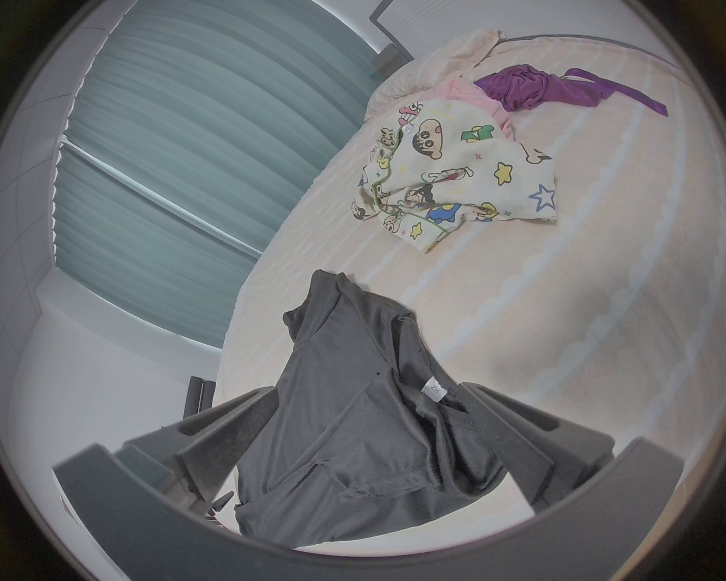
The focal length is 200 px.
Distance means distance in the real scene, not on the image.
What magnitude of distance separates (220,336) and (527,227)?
274.8cm

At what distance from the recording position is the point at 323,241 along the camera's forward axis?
49.4 cm

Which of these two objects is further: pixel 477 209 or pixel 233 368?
pixel 233 368

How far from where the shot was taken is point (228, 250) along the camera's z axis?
1.456 meters

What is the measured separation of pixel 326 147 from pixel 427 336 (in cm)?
150.2

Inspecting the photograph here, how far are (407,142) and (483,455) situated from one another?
331 mm

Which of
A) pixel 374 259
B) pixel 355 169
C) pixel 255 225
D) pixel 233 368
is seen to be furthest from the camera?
pixel 255 225

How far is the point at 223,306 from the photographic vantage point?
1791mm

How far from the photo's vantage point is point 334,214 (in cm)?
52.6

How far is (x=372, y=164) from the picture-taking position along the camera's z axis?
0.258 meters

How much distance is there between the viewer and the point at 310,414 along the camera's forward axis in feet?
0.845

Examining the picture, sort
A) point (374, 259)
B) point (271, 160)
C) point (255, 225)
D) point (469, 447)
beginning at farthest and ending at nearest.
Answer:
point (255, 225) > point (271, 160) > point (374, 259) > point (469, 447)

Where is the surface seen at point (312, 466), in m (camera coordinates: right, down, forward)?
(-0.068, 0.240, 0.207)

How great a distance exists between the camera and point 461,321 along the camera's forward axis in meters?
0.172

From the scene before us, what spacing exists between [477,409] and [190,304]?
7.930ft

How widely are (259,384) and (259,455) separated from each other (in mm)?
179

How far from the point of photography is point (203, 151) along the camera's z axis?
0.932m

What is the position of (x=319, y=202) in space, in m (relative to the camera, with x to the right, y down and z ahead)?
(-0.168, -0.345, 0.718)

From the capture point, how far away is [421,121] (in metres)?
0.195

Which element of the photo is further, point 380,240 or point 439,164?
point 380,240

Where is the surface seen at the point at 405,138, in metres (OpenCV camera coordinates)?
(0.056, -0.200, 0.215)

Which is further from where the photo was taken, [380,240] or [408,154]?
[380,240]

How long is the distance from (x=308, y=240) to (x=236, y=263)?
4.423ft
